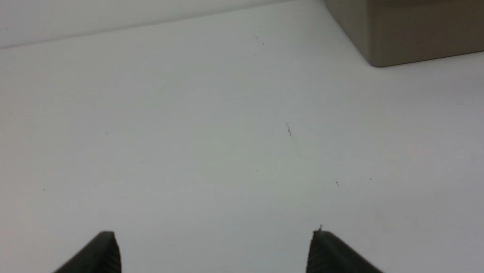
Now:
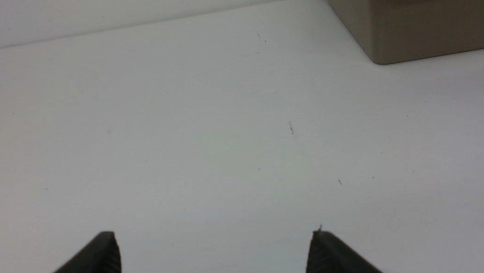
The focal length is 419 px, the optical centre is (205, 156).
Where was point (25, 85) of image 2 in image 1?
[23, 86]
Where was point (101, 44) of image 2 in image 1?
[99, 45]
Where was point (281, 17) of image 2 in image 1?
[278, 20]
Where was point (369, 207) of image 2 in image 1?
[367, 208]
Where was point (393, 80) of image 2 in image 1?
[390, 82]
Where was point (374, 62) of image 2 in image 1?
[371, 65]
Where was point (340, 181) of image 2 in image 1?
[337, 183]
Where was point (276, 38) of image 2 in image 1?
[274, 40]
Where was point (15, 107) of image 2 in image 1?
[13, 108]
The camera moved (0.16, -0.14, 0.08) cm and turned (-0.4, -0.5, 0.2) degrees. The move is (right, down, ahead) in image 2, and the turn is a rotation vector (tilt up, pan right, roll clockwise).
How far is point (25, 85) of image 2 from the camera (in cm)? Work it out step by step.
Same point in image 1: (23, 86)
Lens distortion: small
Corrected for the turn = (23, 86) rotated by (0.4, 0.5, -0.2) degrees = (27, 84)
Shift in x = 27 − 25 = 2 px, too small to triangulate
Estimated depth ≈ 46.9 cm
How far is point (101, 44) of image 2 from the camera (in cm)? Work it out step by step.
Same point in image 1: (99, 45)
Lens distortion: small
Corrected for the turn = (99, 45) rotated by (0.4, 0.5, -0.2) degrees = (102, 42)
Shift in y = 42 − 44 = -2 px, too small to triangulate
Estimated depth ≈ 52.6 cm
